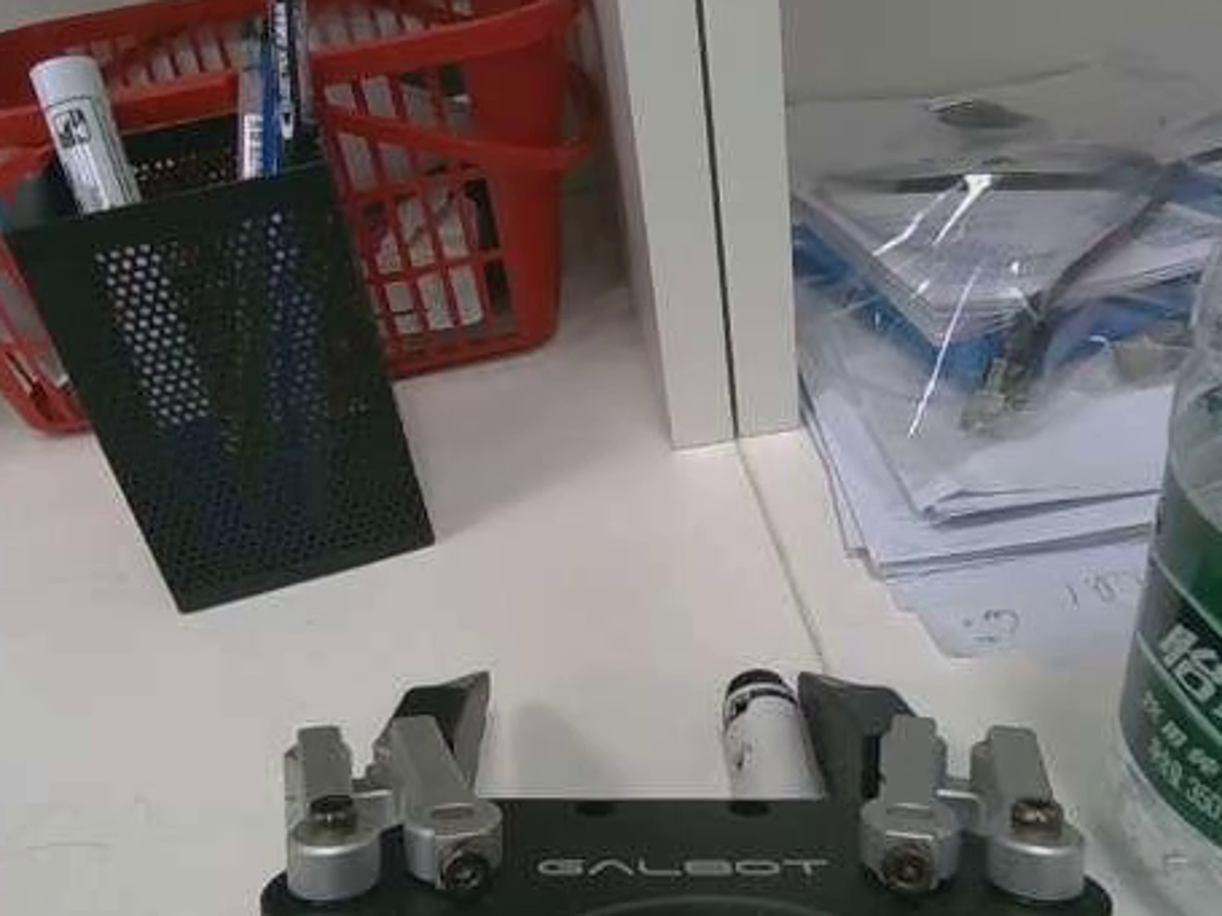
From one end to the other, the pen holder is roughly 0.131 meters.
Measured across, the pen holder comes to 0.070 meters.
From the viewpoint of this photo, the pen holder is 0.244 meters away.
